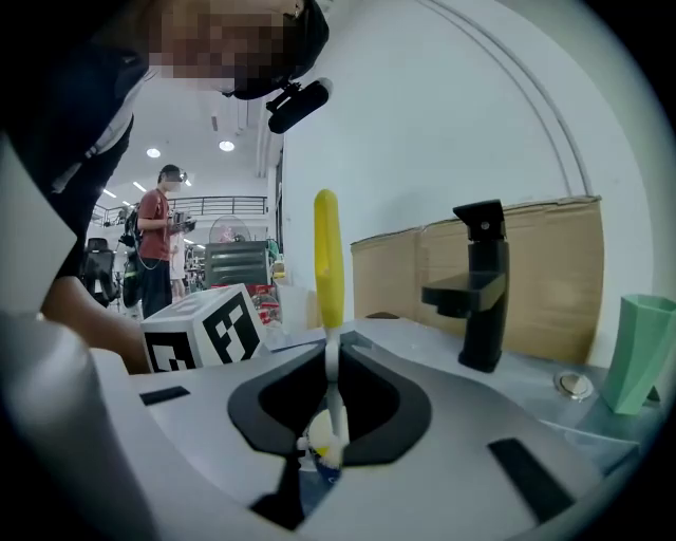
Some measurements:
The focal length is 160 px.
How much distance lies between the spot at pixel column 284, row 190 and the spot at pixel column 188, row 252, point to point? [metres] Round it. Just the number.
4.41
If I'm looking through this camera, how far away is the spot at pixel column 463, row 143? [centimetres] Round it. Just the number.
22
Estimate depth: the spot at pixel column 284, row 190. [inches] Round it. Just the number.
76
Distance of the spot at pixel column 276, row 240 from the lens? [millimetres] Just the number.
4684
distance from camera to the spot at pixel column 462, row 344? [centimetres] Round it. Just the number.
20
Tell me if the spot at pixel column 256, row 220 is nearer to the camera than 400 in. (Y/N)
Y
